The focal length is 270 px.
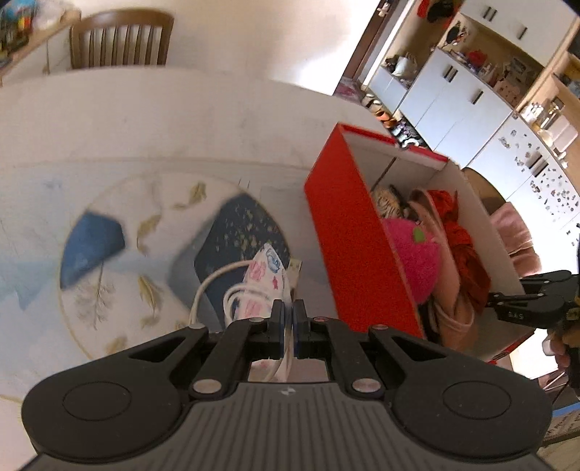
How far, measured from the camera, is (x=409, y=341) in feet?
0.26

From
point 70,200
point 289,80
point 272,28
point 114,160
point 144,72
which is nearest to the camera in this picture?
point 70,200

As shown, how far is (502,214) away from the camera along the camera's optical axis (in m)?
0.56

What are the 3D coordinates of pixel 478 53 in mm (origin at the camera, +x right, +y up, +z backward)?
(1768, 1753, -1573)

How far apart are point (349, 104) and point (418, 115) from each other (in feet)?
6.79

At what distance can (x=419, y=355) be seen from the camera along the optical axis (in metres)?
0.07

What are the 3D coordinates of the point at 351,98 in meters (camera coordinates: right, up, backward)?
(0.667, 1.510, -2.514)

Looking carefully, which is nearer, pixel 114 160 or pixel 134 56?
pixel 114 160

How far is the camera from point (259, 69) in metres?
1.10

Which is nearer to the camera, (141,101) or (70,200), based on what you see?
(70,200)

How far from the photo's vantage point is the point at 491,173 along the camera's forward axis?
4.946ft

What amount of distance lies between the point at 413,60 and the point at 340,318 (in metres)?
3.11

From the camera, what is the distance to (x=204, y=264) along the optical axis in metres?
0.26

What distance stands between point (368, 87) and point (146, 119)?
122.22 inches

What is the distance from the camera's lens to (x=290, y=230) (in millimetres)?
318

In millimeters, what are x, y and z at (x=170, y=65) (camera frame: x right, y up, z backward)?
(-529, 792, -948)

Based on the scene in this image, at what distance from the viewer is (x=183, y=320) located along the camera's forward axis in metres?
0.22

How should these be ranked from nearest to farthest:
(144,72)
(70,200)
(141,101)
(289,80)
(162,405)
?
(162,405), (70,200), (141,101), (144,72), (289,80)

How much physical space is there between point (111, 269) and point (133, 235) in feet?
0.14

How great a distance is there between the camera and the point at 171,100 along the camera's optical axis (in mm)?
387

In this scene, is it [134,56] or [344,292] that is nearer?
[344,292]

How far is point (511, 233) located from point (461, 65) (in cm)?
197.9

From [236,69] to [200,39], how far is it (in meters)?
0.24
